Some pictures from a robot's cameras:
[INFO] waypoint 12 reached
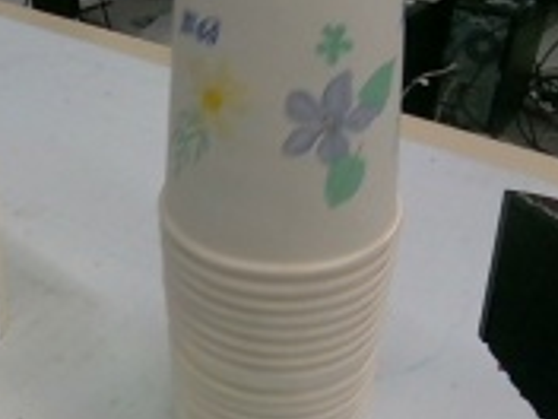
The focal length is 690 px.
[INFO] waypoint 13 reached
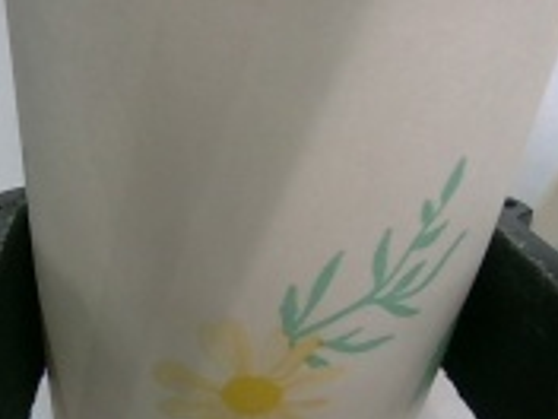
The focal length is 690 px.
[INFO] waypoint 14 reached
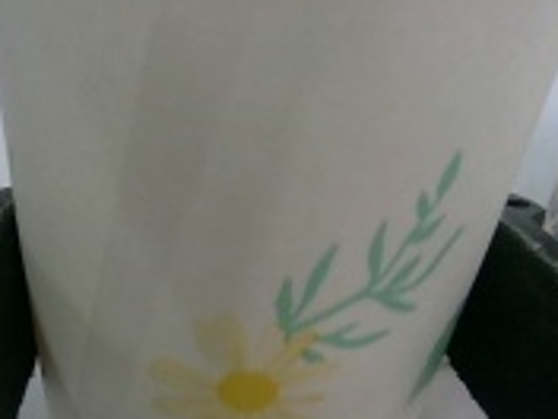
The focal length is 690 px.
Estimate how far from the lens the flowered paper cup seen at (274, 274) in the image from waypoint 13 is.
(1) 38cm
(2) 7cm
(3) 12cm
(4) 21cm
2
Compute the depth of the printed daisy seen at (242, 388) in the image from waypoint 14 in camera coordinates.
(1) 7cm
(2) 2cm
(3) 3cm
1
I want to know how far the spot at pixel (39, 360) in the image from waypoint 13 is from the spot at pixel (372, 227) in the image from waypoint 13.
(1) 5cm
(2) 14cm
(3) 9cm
1
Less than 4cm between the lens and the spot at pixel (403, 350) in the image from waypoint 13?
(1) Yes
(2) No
2
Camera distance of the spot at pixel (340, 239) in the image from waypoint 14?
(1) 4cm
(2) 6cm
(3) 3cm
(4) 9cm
2
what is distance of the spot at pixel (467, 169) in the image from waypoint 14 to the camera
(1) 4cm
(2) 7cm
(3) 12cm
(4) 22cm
2
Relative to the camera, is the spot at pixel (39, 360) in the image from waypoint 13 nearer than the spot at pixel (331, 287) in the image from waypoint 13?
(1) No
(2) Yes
1
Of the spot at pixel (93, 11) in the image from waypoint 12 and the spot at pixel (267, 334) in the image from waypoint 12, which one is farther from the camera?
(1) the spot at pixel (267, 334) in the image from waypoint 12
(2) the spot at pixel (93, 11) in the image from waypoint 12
2
